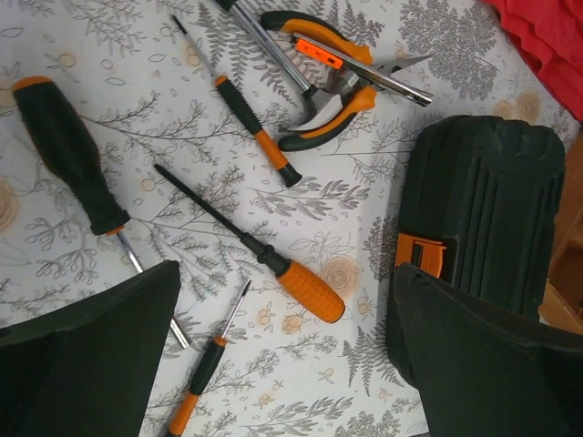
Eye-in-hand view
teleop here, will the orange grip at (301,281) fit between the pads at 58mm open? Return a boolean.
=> true
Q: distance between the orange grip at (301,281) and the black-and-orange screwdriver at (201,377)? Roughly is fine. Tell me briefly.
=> Going straight from the orange grip at (301,281) to the black-and-orange screwdriver at (201,377) covers 104mm.
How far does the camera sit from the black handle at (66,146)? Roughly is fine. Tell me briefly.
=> In camera coordinates, the black handle at (66,146) has a depth of 198mm.
